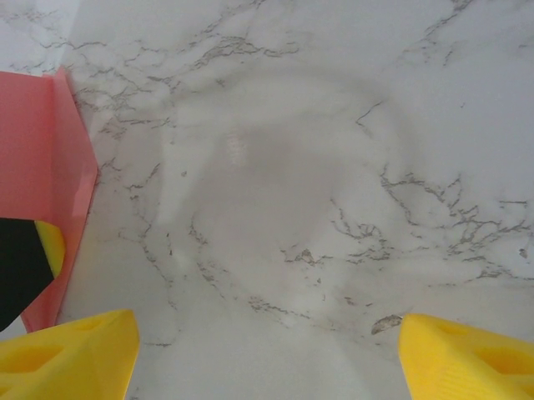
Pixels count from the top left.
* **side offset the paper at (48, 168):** left: 6.4 in
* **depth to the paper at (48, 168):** 9.5 in
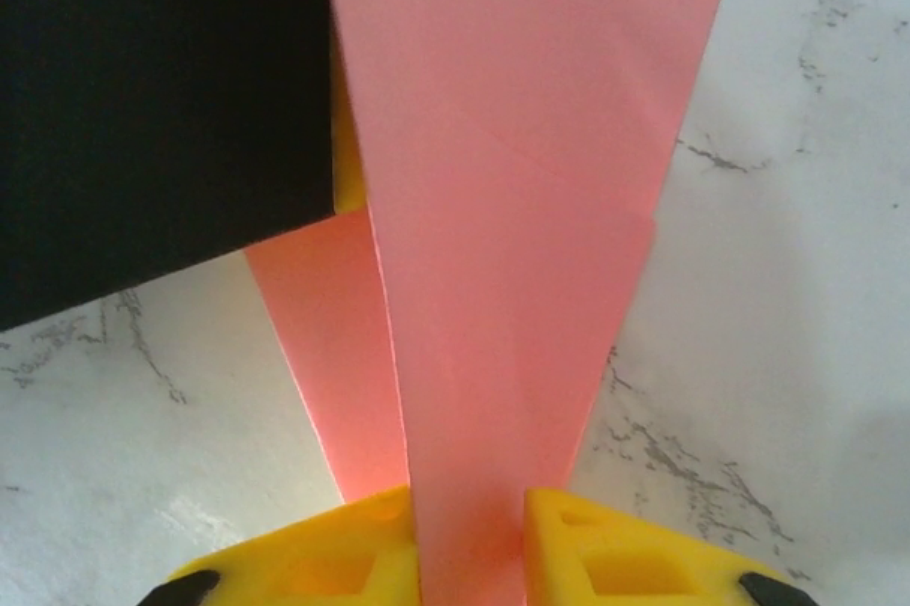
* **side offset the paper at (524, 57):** right: 0.3 in
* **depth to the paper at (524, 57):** 3.9 in
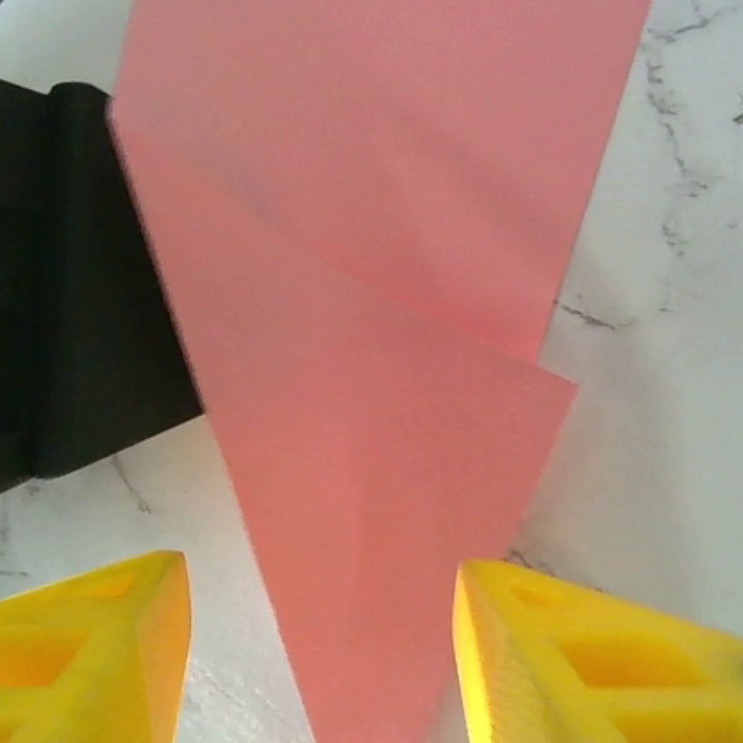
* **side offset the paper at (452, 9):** right: 1.1 in
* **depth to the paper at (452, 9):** 6.3 in
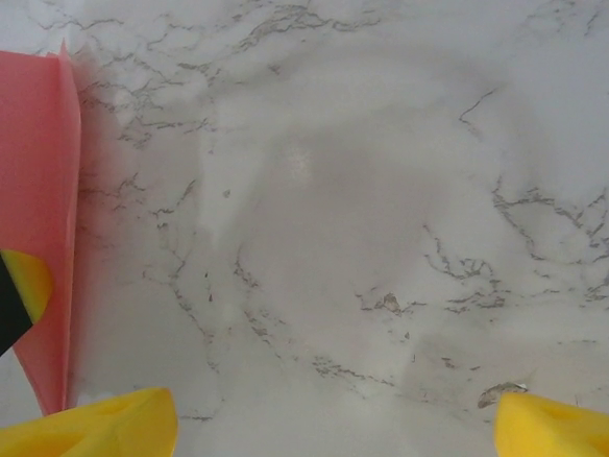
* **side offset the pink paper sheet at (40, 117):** left: 6.6 in
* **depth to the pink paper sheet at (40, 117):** 9.0 in
